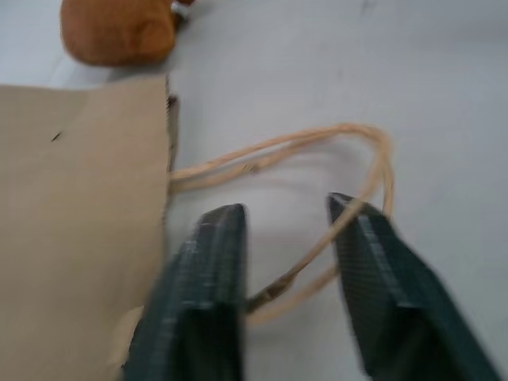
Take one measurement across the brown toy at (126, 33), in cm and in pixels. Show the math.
True span ≈ 7.8 cm
Edge pixels: (61, 33), (175, 33)
Span in pixels = 175 − 61 = 114 px
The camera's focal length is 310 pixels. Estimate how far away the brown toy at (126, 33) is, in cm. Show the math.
Distance = focal length × true span / span in pixels = 310 × 7.8 / 114 = 21.2 cm
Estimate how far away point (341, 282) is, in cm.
8.1
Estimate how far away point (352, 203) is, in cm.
8.4
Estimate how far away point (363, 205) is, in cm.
8.1
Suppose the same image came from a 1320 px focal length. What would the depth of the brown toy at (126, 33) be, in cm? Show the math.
Distance = focal length × true span / span in pixels = 1320 × 7.8 / 114 = 90.3 cm
